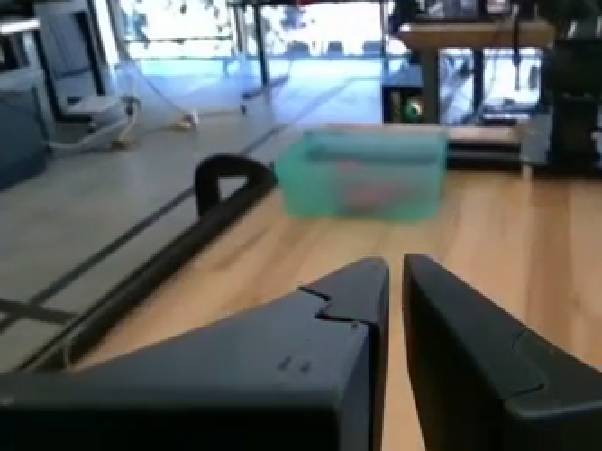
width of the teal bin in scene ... 7.2 inches
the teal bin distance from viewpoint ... 25.2 inches
